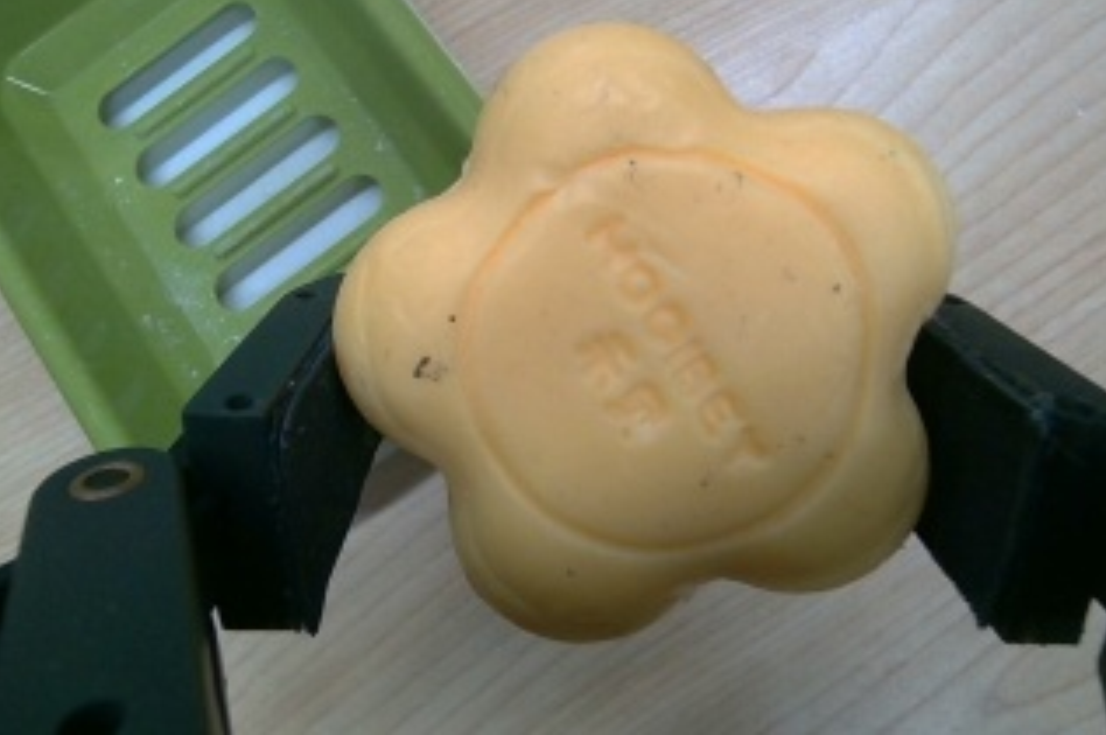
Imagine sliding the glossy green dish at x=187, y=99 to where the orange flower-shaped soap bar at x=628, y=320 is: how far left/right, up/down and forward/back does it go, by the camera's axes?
right by 0.088 m, down by 0.050 m, back by 0.114 m
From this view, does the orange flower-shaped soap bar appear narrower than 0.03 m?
no
